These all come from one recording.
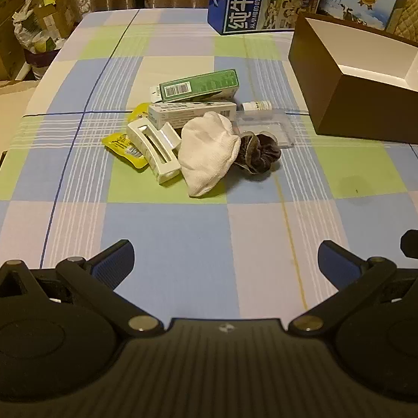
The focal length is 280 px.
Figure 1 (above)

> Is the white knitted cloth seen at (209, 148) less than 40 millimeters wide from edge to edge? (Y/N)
N
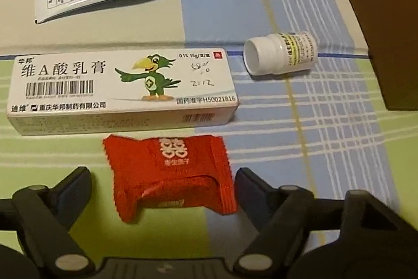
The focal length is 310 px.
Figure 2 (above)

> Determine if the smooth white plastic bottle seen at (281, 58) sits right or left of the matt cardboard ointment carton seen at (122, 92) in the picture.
right
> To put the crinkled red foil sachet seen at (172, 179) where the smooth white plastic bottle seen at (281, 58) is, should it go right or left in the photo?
right
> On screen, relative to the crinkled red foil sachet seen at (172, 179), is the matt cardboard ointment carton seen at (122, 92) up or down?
up
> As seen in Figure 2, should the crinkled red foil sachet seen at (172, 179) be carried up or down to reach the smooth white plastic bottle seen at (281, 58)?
up
